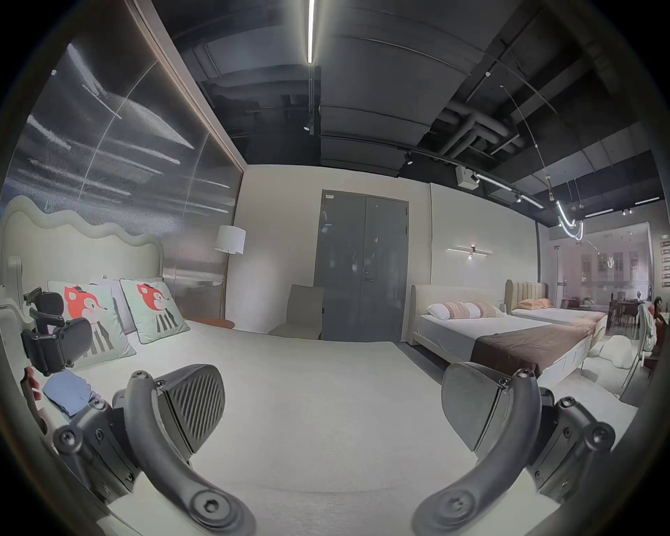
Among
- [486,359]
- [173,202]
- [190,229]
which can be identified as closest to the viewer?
[486,359]

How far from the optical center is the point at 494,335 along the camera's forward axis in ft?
4.76

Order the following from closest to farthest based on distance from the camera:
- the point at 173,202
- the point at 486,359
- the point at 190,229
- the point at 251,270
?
the point at 486,359 → the point at 173,202 → the point at 190,229 → the point at 251,270

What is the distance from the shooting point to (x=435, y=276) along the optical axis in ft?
9.95

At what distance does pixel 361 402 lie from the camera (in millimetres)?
608

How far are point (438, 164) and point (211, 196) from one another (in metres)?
3.95

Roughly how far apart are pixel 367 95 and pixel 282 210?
6.633 feet

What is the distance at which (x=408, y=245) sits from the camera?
306.1 cm

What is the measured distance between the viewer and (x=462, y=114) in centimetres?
202.9

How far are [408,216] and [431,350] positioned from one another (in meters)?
2.11

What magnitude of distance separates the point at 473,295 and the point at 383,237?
6.185 feet

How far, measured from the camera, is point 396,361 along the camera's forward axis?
1.01 metres

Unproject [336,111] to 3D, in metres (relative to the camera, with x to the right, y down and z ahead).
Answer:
(0.020, -1.776, 1.785)

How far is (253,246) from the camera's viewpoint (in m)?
2.83

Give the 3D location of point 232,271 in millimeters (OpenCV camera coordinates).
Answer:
(-1557, 39, 2759)

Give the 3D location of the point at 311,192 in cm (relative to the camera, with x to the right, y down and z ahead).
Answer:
(-36.3, -120.4, 297.0)

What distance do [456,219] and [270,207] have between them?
10.657ft

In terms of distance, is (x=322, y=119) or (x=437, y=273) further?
(x=437, y=273)

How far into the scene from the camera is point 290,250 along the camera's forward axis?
9.484 feet

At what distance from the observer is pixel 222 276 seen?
8.635 ft

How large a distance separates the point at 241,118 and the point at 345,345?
4.08 metres

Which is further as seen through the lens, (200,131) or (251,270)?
(251,270)

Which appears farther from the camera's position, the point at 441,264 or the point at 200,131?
the point at 441,264
